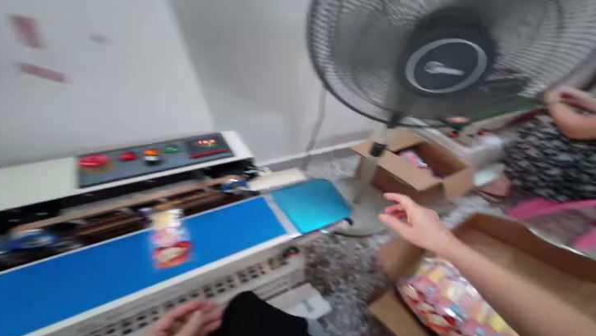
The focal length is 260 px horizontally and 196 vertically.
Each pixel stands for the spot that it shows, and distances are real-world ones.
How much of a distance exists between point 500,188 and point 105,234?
1.328 m

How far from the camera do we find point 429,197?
84.2cm

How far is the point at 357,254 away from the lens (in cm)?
90.6

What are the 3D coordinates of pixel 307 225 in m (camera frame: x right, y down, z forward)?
(0.022, 0.155, 0.523)

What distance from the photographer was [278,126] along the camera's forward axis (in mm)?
943

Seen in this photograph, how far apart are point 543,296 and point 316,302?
2.057 feet

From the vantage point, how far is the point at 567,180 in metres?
0.778

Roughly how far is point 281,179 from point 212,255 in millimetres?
239

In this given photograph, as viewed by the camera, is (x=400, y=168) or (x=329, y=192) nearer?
(x=329, y=192)

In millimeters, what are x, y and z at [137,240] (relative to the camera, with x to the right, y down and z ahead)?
(-287, 176, 523)

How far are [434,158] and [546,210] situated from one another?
54.5cm

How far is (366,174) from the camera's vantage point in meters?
0.883

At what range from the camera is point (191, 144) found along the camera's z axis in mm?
588

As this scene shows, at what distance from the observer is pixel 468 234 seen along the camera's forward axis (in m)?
0.620

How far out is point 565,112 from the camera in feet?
2.634

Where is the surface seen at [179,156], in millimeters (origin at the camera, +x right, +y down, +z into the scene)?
(-226, -27, 555)

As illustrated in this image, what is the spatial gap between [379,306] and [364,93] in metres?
0.596

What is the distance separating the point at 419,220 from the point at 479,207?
98.9 centimetres

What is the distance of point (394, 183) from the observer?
32.42 inches
